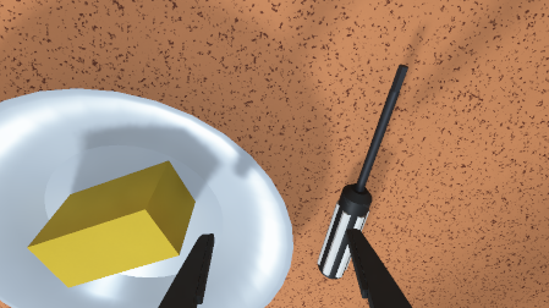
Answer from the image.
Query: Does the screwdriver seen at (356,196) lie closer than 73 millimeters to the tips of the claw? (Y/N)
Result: Y
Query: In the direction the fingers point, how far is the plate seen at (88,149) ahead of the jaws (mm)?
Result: Around 25 millimeters forward.
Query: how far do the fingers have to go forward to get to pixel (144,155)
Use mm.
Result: Roughly 25 millimeters ahead of the tips.
